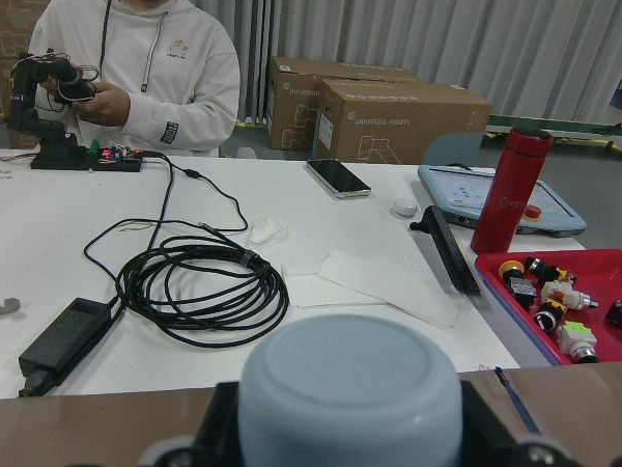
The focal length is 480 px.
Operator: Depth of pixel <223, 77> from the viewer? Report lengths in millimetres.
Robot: Approx. 1314 mm
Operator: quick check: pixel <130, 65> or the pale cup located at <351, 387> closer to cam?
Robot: The pale cup located at <351, 387>
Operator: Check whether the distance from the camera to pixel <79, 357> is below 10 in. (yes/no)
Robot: No
